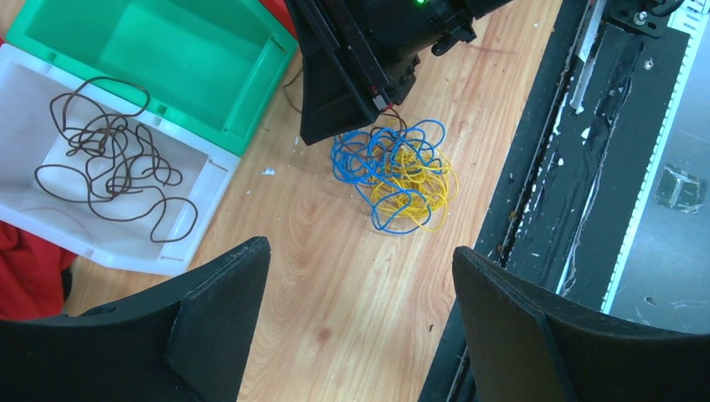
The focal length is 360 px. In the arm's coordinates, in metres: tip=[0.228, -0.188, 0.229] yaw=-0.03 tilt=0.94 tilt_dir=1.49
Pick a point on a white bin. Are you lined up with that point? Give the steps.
White bin: at (114, 243)
Where the gripper would land, going straight down: (347, 236)
Error right in the picture ≈ -0.194 m
Error up in the picture ≈ -0.007 m
Picture right, in the arm's axes = (cos(yaw), sin(yaw)) = (cos(-0.03), sin(-0.03)) = (1.000, -0.030)
Picture up, in the arm's axes = (-sin(yaw), cos(yaw)) = (0.030, 1.000)
Move = error right * picture right + error up * picture up = -0.194 * (1.000, -0.030) + (-0.007) * (0.030, 1.000) = (-0.194, -0.001) m
Target = tip + move = (0.228, -0.188) + (-0.194, -0.001) = (0.034, -0.189) m
Length of the move = sqrt((-0.194)^2 + (-0.001)^2) = 0.194 m
Lined up (within 0.02 m)? 0.194 >= 0.02, so no
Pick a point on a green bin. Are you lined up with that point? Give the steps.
Green bin: at (205, 50)
Where the gripper would land, going straight down: (347, 236)
Error right in the picture ≈ -0.146 m
Error up in the picture ≈ 0.182 m
Picture right, in the arm's axes = (cos(yaw), sin(yaw)) = (cos(-0.03), sin(-0.03)) = (1.000, -0.030)
Picture up, in the arm's axes = (-sin(yaw), cos(yaw)) = (0.030, 1.000)
Move = error right * picture right + error up * picture up = -0.146 * (1.000, -0.030) + 0.182 * (0.030, 1.000) = (-0.141, 0.186) m
Target = tip + move = (0.228, -0.188) + (-0.141, 0.186) = (0.087, -0.002) m
Length of the move = sqrt((-0.141)^2 + 0.186^2) = 0.233 m
Lined up (within 0.02 m)? 0.233 >= 0.02, so no
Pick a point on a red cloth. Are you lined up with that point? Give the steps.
Red cloth: at (35, 260)
Where the gripper would land, going straight down: (347, 236)
Error right in the picture ≈ -0.265 m
Error up in the picture ≈ -0.023 m
Picture right, in the arm's axes = (cos(yaw), sin(yaw)) = (cos(-0.03), sin(-0.03)) = (1.000, -0.030)
Picture up, in the arm's axes = (-sin(yaw), cos(yaw)) = (0.030, 1.000)
Move = error right * picture right + error up * picture up = -0.265 * (1.000, -0.030) + (-0.023) * (0.030, 1.000) = (-0.266, -0.015) m
Target = tip + move = (0.228, -0.188) + (-0.266, -0.015) = (-0.038, -0.203) m
Length of the move = sqrt((-0.266)^2 + (-0.015)^2) = 0.266 m
Lined up (within 0.02 m)? 0.266 >= 0.02, so no
